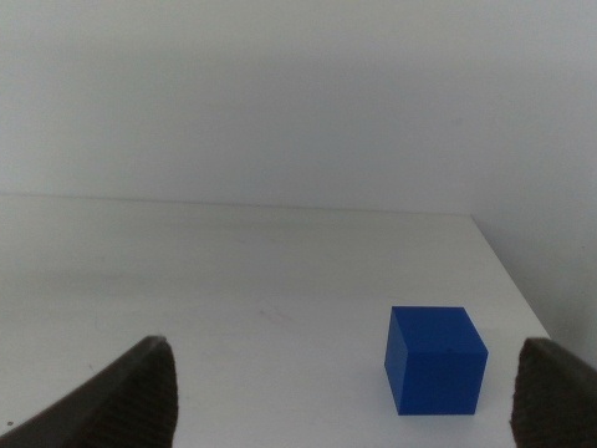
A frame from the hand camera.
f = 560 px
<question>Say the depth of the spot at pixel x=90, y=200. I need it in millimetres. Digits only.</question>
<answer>649</answer>
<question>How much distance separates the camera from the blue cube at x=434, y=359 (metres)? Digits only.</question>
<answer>0.332</answer>
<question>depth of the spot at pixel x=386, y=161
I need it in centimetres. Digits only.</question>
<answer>63.3</answer>
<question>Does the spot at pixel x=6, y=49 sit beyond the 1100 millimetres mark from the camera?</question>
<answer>nope</answer>
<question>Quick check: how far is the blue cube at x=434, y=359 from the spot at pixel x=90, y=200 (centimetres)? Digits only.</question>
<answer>46.2</answer>
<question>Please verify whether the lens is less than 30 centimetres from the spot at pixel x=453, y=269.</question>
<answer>nope</answer>
